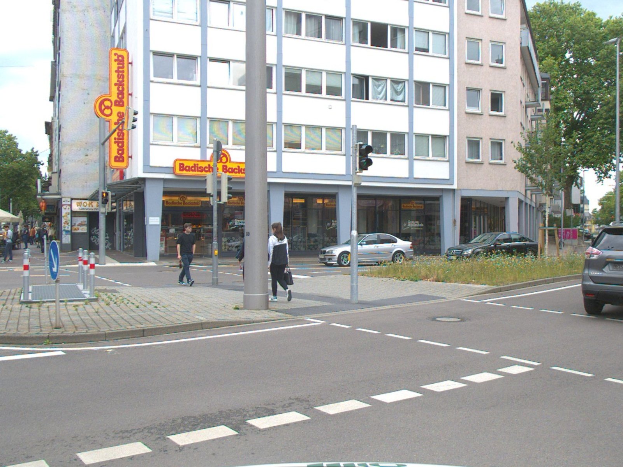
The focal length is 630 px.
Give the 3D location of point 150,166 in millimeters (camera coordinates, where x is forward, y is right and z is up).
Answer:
(29592, -7537, 3008)

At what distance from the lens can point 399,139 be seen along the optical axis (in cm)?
3552

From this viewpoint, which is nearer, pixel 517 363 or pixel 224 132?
pixel 517 363

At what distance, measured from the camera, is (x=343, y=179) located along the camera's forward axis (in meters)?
33.4

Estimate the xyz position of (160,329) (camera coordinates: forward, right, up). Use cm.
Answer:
(980, -234, -142)

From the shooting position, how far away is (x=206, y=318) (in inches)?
423

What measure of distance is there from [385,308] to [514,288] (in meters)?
5.14

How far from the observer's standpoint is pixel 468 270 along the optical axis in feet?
57.7

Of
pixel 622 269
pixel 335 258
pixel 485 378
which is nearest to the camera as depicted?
pixel 485 378

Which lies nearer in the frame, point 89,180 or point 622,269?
point 622,269

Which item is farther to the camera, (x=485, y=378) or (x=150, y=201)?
(x=150, y=201)

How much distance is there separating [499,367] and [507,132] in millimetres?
33003

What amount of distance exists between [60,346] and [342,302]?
21.0 ft

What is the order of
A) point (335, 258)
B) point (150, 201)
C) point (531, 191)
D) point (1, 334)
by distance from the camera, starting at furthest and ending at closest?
point (531, 191) > point (150, 201) > point (335, 258) > point (1, 334)

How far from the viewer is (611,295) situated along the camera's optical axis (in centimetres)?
1069

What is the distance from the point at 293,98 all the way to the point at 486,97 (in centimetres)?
1253

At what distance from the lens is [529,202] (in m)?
47.8

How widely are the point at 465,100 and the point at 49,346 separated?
32.2 metres

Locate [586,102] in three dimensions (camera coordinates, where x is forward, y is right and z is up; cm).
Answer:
(7284, 3222, 1465)

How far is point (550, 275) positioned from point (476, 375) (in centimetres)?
1234

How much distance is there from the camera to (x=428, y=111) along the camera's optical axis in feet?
116

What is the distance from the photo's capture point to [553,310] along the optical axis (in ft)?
40.0

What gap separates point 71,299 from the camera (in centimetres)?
1335
